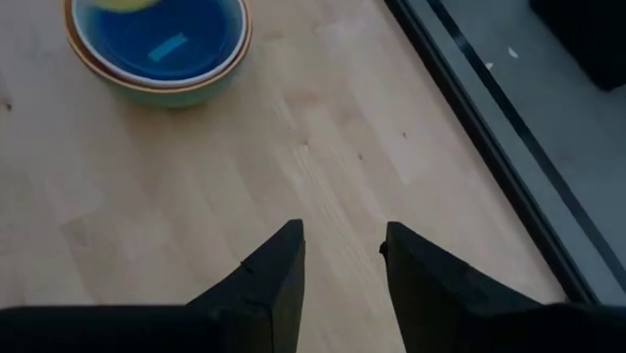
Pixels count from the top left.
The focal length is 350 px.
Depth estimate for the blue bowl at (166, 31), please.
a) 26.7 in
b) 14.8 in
b) 14.8 in
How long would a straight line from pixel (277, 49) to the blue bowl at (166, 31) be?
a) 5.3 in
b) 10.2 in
a) 5.3 in
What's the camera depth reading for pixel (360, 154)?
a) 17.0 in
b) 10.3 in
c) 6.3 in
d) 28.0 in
a) 17.0 in
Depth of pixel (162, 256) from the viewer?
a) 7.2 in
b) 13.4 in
b) 13.4 in
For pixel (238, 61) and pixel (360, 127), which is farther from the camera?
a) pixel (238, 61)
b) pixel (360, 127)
b) pixel (360, 127)
